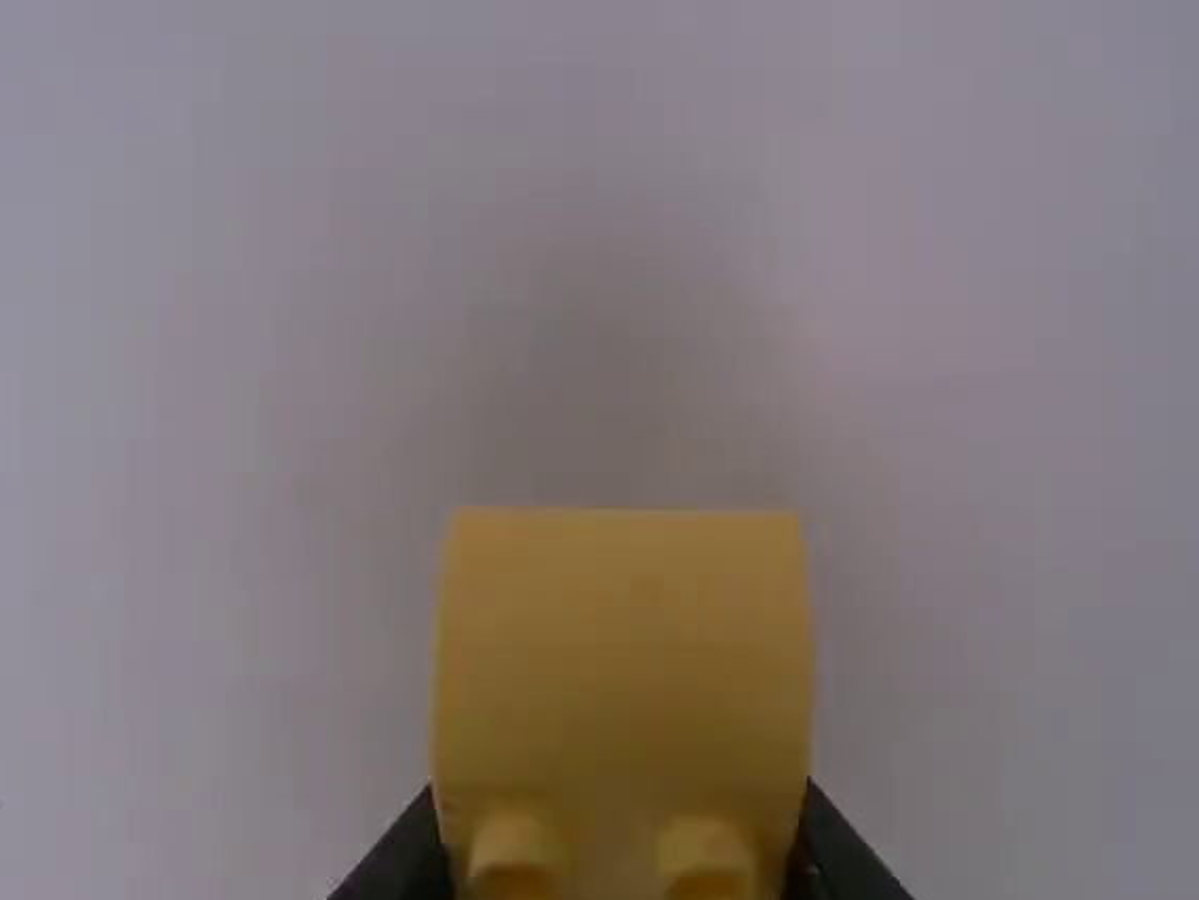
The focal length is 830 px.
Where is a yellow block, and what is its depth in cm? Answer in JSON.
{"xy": [622, 664], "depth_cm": 7.3}
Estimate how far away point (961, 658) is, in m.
0.143
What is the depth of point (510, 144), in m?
0.126
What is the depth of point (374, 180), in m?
0.128
